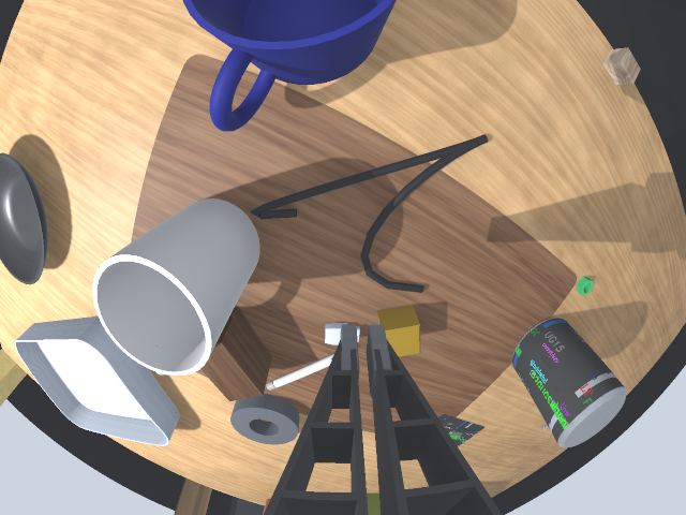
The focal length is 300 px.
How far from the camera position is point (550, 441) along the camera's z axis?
362 millimetres

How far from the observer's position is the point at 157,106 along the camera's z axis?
0.527 ft

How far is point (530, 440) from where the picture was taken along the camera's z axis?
34.7 centimetres

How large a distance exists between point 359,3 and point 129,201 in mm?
215

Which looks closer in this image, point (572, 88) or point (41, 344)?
point (572, 88)

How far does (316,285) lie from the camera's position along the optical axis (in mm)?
219

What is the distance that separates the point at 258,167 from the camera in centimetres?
18.3

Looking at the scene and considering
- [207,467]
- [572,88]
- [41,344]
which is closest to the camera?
[572,88]

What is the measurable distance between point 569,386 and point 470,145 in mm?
200

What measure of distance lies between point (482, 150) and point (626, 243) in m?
0.209

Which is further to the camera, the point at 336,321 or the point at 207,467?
the point at 207,467

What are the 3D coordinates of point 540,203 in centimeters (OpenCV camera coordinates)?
(15.4, -4.2, 19.4)

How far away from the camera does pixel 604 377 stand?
0.157 meters

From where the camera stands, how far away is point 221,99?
100 millimetres

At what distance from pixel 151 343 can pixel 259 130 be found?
0.145m

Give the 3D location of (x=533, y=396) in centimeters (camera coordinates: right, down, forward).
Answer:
(17.3, 12.6, 21.2)

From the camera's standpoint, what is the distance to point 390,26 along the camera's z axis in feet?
0.479
